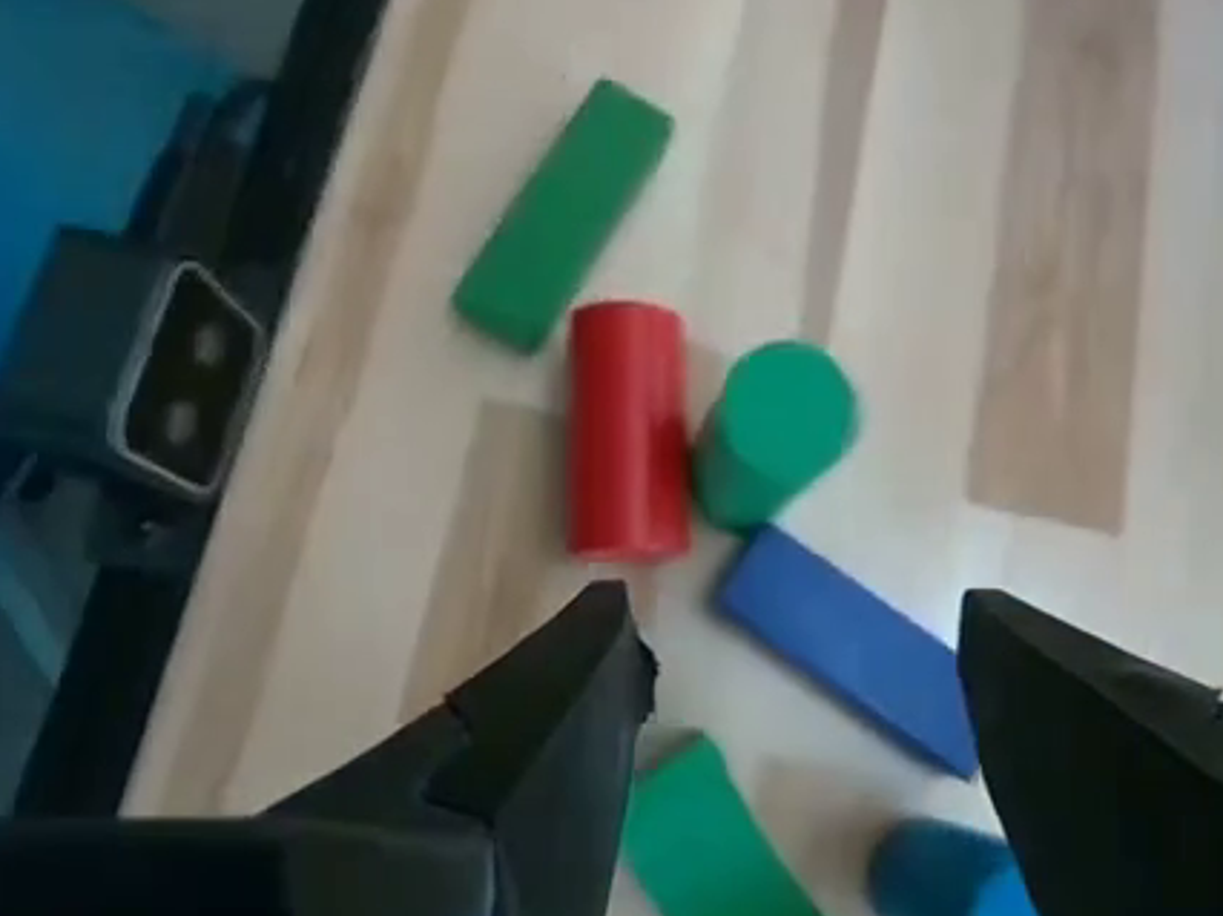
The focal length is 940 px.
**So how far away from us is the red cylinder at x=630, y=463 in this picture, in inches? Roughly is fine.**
Close to 8 inches.

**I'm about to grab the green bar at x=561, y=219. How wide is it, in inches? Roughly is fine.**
I'd estimate 1 inch.

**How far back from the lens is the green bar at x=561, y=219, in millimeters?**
It's roughly 240 millimeters from the lens.

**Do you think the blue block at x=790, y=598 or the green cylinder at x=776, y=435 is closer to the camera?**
I'd say the green cylinder.

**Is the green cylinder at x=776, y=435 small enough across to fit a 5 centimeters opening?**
Yes

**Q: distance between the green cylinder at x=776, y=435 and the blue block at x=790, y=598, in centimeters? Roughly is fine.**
I'd say 5 centimeters.

